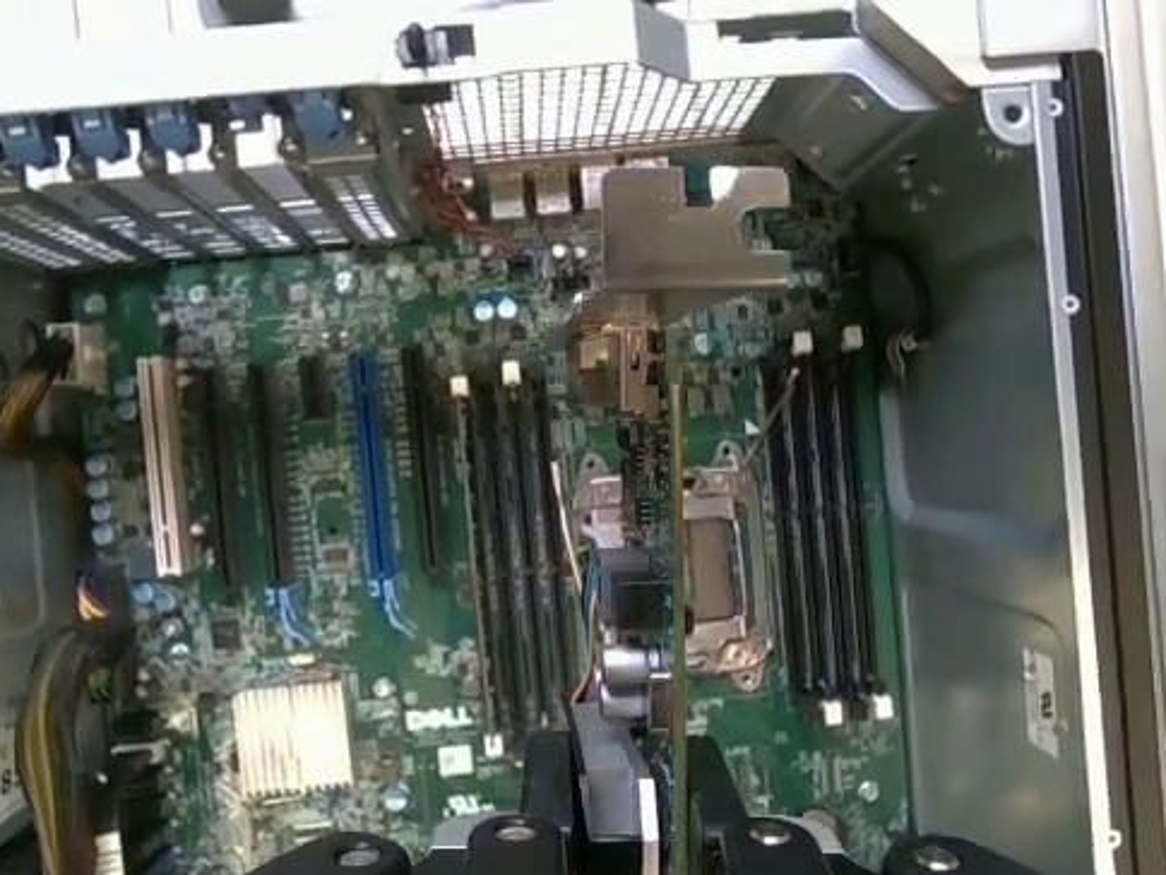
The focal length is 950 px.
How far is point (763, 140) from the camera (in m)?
0.35
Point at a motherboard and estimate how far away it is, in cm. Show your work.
Pixel: (357, 474)
Opposite edges: (87, 570), (883, 512)
Size in pixels = √((883 − 87)² + (570 − 512)²) = 798 px
Actual size ≈ 32.0 cm
Distance = focal length × actual size / size in pixels = 950 × 32.0 / 798 = 38.1 cm
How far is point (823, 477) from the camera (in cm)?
38.6
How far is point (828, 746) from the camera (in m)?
0.39
